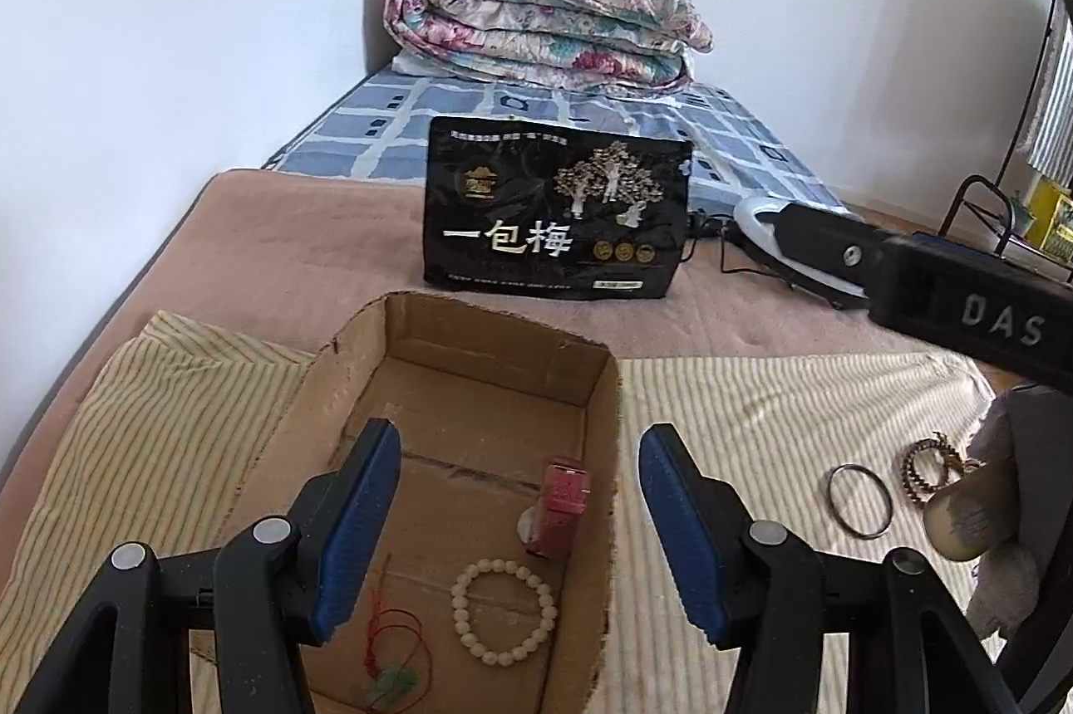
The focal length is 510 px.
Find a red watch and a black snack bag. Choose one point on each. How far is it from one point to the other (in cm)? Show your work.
Red watch: pixel (566, 502), depth: about 23.9 cm
Black snack bag: pixel (556, 222), depth: about 44.6 cm
Offset in the image plane: about 16.9 cm
Depth offset = 44.6 - 23.9 = 20.7 cm
Total distance = sqrt(offset in the image plane^2 + depth offset^2) = sqrt(16.9^2 + 20.7^2) = 26.7 cm
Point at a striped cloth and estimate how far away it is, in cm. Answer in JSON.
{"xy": [722, 393], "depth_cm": 39.2}
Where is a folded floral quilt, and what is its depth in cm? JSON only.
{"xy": [543, 23], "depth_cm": 102.3}
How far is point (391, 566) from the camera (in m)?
0.248
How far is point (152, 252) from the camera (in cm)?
44.0
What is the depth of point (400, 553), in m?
0.256
